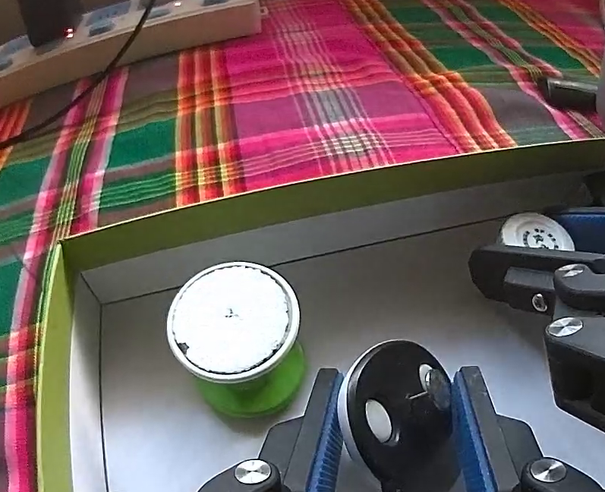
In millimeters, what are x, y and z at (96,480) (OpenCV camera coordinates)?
(-61, 64, 112)

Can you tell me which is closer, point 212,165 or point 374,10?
point 212,165

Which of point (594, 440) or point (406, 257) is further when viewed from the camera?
point (406, 257)

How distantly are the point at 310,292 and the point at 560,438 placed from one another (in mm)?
92

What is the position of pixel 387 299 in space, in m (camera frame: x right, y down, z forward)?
(0.028, 0.018, 0.151)

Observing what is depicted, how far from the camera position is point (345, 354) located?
140 millimetres

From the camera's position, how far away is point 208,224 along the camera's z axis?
143mm

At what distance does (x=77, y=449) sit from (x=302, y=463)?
70 mm

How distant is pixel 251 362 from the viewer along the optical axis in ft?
0.35

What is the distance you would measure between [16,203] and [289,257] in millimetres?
152

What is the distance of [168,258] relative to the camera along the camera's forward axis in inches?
5.86

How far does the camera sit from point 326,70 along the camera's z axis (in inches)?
10.16

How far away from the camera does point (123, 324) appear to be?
0.499 feet

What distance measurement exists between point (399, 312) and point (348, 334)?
0.02 m

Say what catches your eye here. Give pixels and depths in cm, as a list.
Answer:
- green spool (235, 331): 11.2 cm
- shallow green box (321, 201): 14.6 cm
- black disc (398, 421): 9.9 cm
- power strip (109, 43): 27.6 cm

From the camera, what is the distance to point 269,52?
280 mm

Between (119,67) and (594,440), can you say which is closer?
(594,440)

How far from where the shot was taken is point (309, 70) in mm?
258
